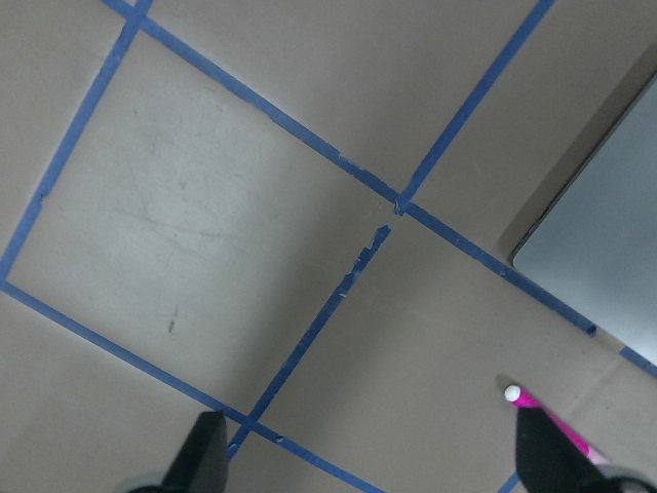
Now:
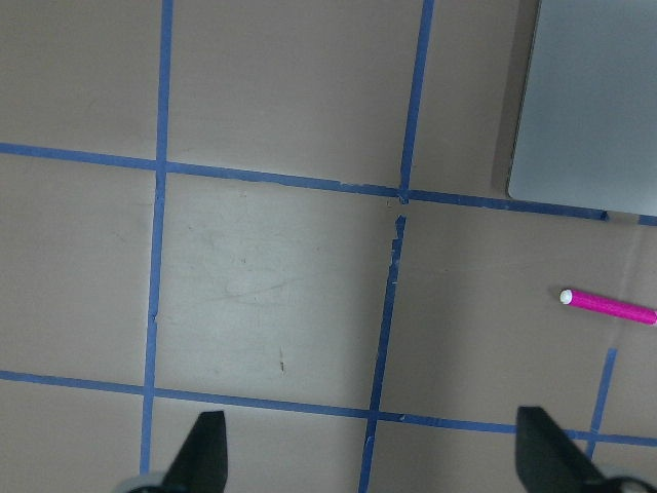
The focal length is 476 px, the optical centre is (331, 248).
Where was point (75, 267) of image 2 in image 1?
out of view
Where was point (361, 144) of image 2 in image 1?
[373, 128]
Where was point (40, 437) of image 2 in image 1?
out of view
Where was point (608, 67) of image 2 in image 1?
out of view
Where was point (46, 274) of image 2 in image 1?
out of view
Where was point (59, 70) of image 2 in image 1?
out of view
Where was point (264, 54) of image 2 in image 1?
out of view
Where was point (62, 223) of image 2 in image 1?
out of view
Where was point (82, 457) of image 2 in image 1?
out of view
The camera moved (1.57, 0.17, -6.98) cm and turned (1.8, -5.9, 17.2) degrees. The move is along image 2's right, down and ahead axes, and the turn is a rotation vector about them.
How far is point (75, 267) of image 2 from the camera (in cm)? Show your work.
In image 1: out of view, so can't triangulate
Depth by eye ≈ 48.6 cm
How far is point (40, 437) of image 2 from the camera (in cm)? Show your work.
In image 1: out of view, so can't triangulate
Depth by eye ≈ 52.0 cm
